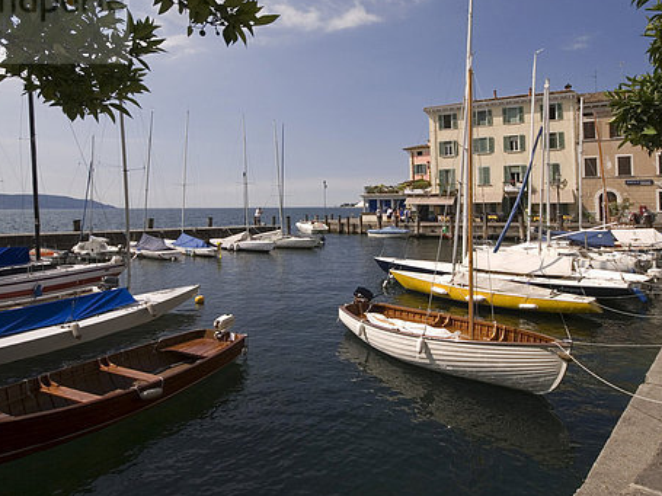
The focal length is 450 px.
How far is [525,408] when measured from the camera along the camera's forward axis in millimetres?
10381

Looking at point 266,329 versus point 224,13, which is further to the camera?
point 266,329

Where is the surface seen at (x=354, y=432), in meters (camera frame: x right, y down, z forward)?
(0.52, 4.02, 9.77)

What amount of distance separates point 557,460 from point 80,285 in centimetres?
2292

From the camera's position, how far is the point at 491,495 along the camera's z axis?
7466 mm

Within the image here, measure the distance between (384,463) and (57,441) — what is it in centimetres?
658

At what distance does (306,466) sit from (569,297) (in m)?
14.0

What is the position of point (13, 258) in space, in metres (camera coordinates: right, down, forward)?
(-14.28, 0.47, 20.80)

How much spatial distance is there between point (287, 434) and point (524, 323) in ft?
39.2

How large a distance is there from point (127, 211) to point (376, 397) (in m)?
17.5

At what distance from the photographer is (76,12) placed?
131 inches

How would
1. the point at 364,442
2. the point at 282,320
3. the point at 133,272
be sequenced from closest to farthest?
the point at 364,442 → the point at 282,320 → the point at 133,272

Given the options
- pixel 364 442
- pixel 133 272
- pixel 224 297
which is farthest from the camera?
pixel 133 272

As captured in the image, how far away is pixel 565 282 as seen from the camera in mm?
19737

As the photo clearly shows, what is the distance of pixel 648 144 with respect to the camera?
6877 millimetres

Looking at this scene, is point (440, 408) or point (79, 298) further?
point (79, 298)

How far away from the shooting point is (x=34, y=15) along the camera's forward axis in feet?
10.5

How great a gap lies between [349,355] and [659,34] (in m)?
11.4

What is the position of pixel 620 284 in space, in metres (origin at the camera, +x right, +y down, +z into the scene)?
(12.65, 1.59, 19.16)

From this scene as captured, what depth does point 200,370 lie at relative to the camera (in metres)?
12.2

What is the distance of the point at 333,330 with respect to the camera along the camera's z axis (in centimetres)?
1749

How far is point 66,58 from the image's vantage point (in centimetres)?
350
